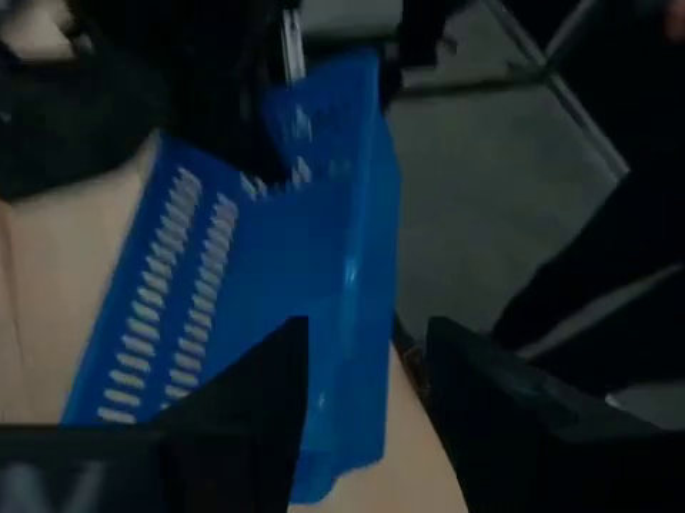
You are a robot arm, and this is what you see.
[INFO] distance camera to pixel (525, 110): 2.2 meters.
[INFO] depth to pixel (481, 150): 1.9 meters.
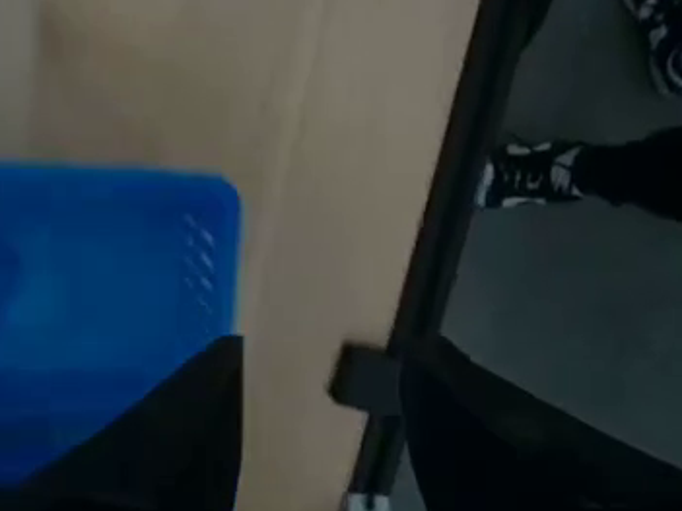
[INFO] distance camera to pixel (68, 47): 0.2 meters.
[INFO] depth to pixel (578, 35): 1.1 meters.
